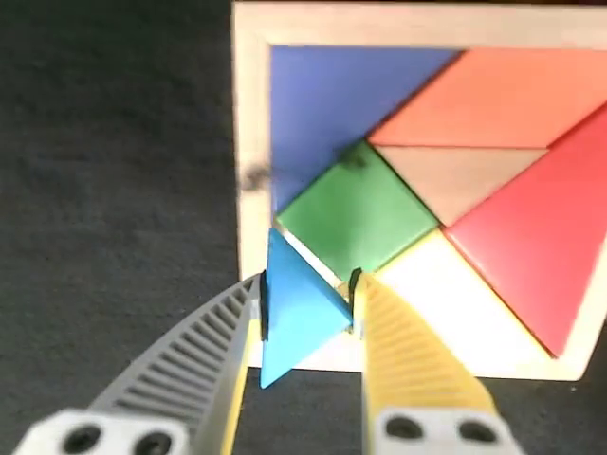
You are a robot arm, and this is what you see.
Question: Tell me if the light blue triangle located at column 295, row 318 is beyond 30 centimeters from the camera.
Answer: No.

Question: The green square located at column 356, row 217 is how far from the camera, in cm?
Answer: 13.0 centimeters.

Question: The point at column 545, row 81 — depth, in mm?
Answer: 114 millimeters.

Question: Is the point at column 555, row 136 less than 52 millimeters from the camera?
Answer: No.

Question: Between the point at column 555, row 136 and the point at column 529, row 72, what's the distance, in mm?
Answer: 20 millimeters.

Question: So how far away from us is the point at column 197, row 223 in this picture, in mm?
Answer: 140 millimeters.

